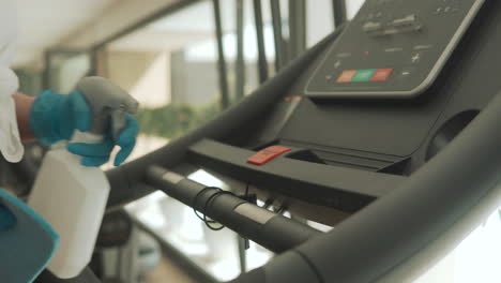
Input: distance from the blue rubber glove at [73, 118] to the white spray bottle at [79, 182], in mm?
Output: About 108 millimeters.
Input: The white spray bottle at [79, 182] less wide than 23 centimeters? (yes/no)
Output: Yes.
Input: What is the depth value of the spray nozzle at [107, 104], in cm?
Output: About 103.4 centimeters.
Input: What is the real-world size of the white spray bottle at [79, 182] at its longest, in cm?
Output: About 28.6 centimeters.
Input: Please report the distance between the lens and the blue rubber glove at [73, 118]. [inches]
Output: About 43.5 inches.
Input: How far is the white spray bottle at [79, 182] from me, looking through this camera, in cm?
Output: About 105.2 centimeters.
